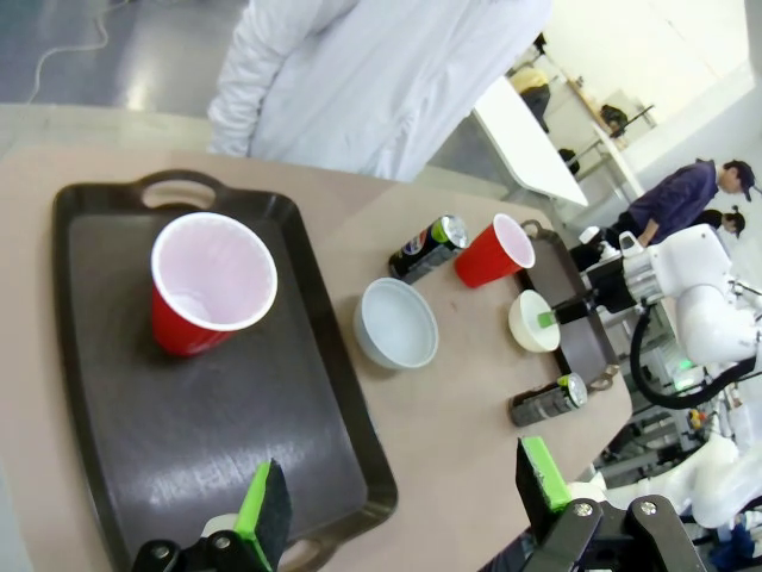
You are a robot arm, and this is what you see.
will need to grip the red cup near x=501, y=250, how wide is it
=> Approximately 0.082 m.
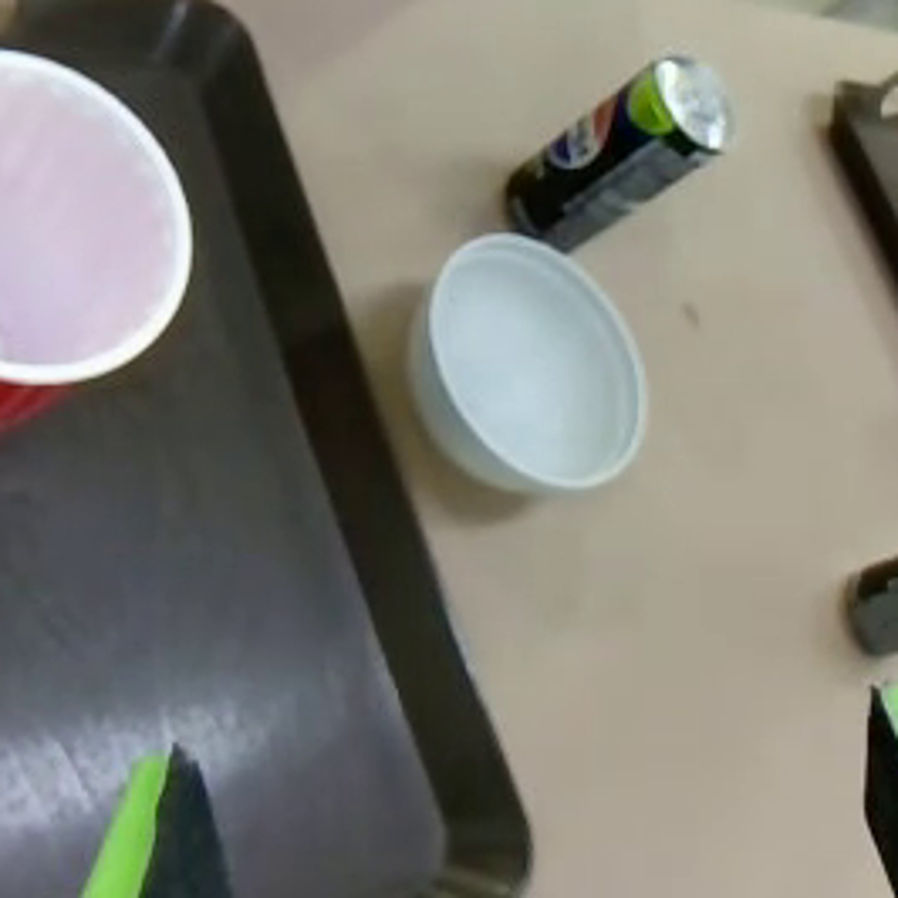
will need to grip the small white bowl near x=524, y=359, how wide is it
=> Approximately 0.108 m.
